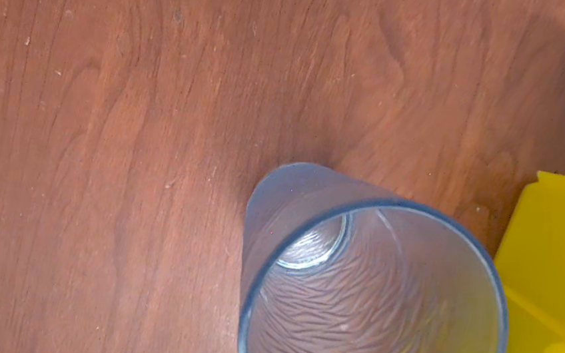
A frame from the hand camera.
The surface at (483,2) is how far from the camera? 10.6 inches.
The surface at (322,156) is how far from the camera? 10.7 inches.
The surface at (302,102) is how far from the camera? 10.4 inches.
